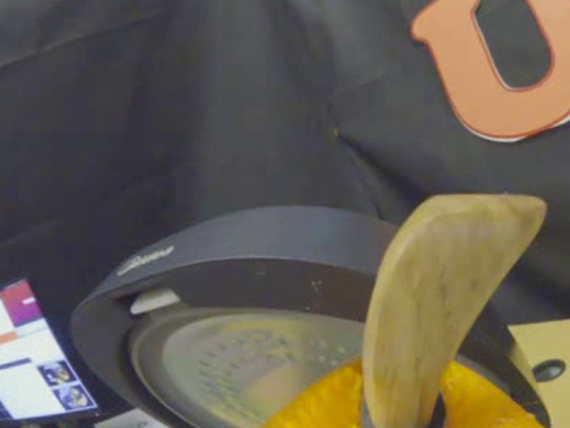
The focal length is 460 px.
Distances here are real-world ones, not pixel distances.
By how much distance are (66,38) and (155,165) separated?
1.363 ft

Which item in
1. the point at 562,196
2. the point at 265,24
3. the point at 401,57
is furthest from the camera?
the point at 265,24

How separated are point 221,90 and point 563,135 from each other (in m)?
0.725

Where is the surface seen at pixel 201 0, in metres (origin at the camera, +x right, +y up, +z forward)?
(-0.224, 0.561, 0.991)

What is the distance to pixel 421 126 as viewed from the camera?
83.5 centimetres

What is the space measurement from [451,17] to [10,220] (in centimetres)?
119.1

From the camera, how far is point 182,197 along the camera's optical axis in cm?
105.3

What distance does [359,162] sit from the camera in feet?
3.299

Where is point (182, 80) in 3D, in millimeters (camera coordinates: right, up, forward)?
(-254, 345, 1038)

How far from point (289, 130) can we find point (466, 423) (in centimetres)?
95.7

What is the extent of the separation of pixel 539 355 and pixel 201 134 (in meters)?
0.854

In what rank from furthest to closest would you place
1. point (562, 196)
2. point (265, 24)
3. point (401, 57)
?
point (265, 24) → point (401, 57) → point (562, 196)

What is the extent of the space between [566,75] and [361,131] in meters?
0.472

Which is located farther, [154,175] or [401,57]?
[154,175]

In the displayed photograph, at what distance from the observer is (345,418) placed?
105mm

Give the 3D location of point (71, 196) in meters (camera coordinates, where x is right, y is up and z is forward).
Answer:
(-0.525, 0.038, 1.041)

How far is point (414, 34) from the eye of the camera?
0.764m

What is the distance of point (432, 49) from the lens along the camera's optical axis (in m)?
0.747

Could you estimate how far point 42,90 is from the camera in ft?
3.262

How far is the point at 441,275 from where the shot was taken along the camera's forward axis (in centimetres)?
8.7

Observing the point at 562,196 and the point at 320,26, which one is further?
the point at 320,26

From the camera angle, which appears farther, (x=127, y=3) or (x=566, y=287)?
(x=127, y=3)

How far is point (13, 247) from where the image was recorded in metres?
1.122
